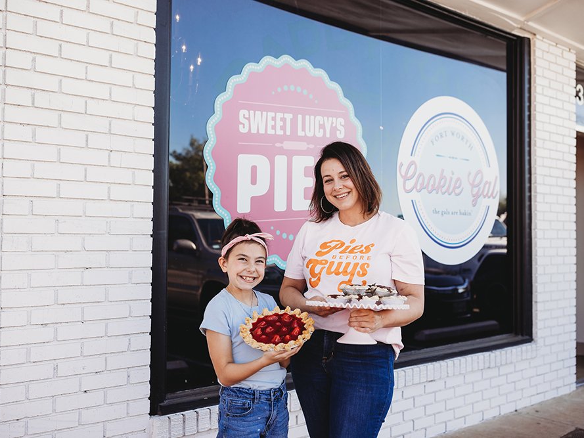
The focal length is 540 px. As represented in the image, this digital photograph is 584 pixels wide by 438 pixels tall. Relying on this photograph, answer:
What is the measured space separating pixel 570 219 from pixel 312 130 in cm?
331

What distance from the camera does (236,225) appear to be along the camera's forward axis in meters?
2.43

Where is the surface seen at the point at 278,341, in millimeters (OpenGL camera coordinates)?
(-53, -467, -2075)

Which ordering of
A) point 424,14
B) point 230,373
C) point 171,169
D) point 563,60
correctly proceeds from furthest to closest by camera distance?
point 563,60, point 424,14, point 171,169, point 230,373

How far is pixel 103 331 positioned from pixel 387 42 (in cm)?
307

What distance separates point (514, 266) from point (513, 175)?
881 millimetres

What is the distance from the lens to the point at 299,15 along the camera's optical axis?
3.84 metres

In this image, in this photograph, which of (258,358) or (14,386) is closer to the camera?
(258,358)

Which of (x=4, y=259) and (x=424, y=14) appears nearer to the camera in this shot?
(x=4, y=259)

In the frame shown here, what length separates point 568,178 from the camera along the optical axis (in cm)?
558

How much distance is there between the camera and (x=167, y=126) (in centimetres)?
313

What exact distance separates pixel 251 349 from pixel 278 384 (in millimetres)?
188

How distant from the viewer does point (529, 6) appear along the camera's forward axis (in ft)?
15.3

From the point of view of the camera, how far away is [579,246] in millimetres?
7568

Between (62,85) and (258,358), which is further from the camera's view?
(62,85)

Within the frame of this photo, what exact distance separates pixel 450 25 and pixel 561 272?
106 inches

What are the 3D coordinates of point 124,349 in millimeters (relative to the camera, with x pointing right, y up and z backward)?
(-891, -695, -2896)

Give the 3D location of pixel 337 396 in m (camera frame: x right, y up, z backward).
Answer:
(0.19, -0.74, -2.26)

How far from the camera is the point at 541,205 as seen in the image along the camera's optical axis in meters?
5.26

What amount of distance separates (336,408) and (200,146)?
5.98 ft

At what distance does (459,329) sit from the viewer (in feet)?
15.7

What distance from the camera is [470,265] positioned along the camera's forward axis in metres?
4.87

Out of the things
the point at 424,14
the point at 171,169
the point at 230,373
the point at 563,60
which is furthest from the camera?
the point at 563,60
